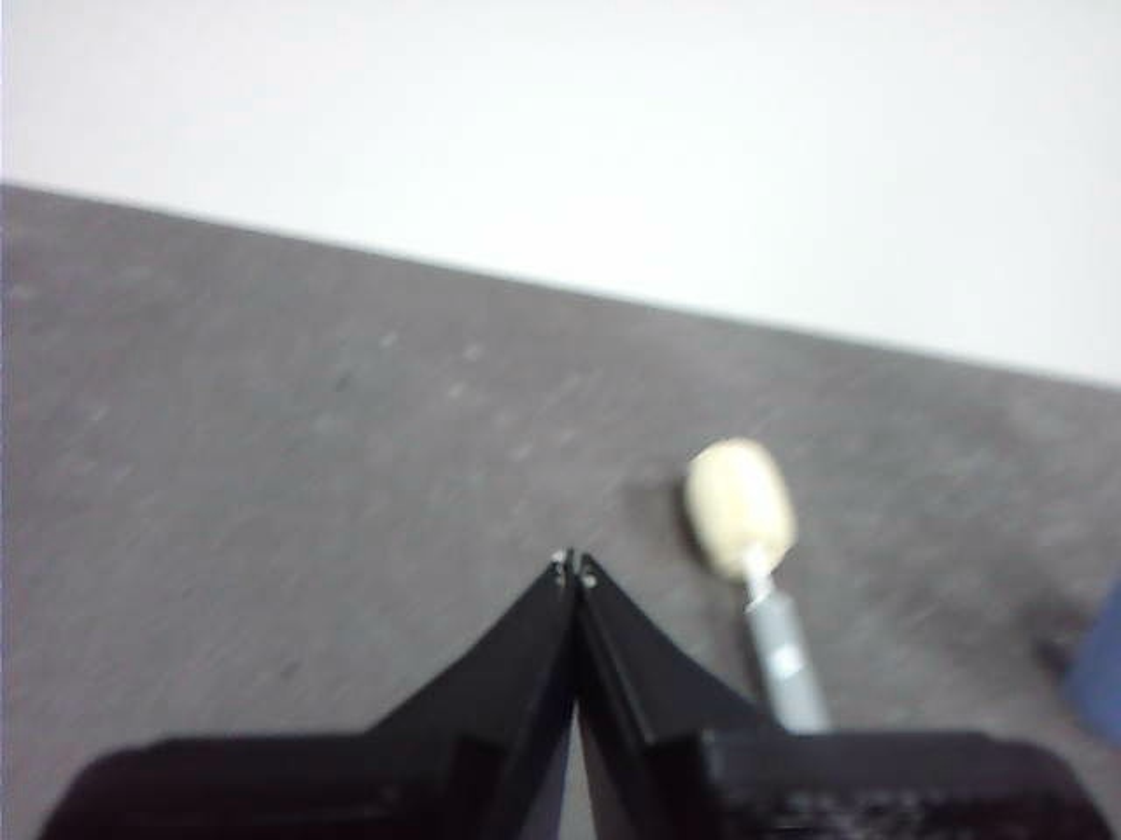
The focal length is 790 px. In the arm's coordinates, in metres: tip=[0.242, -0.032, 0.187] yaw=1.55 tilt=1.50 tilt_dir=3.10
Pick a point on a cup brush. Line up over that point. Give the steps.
Cup brush: at (745, 525)
Going straight down, the gripper lands: below the picture
Gap right in the picture ≈ 0.131 m
Gap up in the picture ≈ 0.260 m
Picture right, in the arm's axes = (cos(yaw), sin(yaw)) = (cos(1.55), sin(1.55)) = (0.021, 1.000)
Picture up, in the arm's axes = (-sin(yaw), cos(yaw)) = (-1.000, 0.021)
Move = gap right * picture right + gap up * picture up = 0.131 * (0.021, 1.000) + 0.260 * (-1.000, 0.021) = (-0.257, 0.136) m
New position = tip + move = (0.242, -0.032) + (-0.257, 0.136) = (-0.015, 0.104) m
Distance to move = sqrt((-0.257)^2 + 0.136^2) = 0.291 m
Lined up before the move (within 0.02 m)? 0.291 >= 0.02, so no
